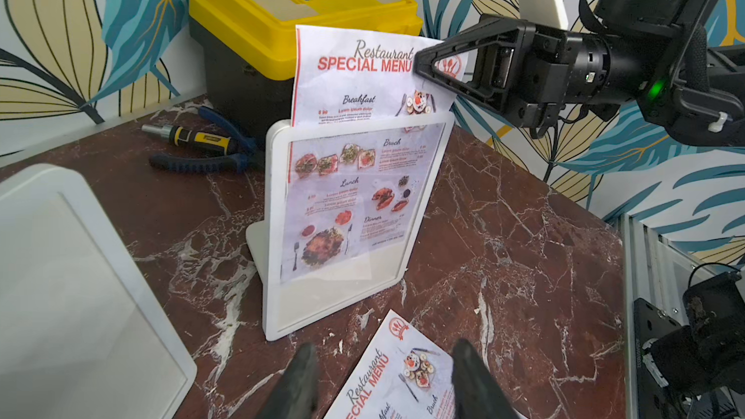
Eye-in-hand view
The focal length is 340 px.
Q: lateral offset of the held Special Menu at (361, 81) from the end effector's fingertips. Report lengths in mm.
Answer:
Close to 15 millimetres to the left.
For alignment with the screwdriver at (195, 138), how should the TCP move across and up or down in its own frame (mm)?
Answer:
The in-plane displacement from the gripper axis to the screwdriver at (195, 138) amounts to 248 millimetres to the left and 86 millimetres down.
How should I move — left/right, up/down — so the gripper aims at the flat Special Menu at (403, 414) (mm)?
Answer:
Just 19 millimetres to the right and 262 millimetres down.
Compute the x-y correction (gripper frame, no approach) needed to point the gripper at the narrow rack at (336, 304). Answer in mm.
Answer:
The in-plane displacement from the gripper axis to the narrow rack at (336, 304) amounts to 51 millimetres to the left and 205 millimetres down.
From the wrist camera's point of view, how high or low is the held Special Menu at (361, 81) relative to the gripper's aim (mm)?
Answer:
Around 29 millimetres up, I think.
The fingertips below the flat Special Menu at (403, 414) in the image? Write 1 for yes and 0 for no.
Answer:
0.
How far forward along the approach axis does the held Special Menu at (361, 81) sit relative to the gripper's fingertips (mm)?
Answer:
Roughly 170 millimetres ahead of the tips.
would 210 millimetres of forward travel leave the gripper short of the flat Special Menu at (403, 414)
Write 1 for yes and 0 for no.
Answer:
0
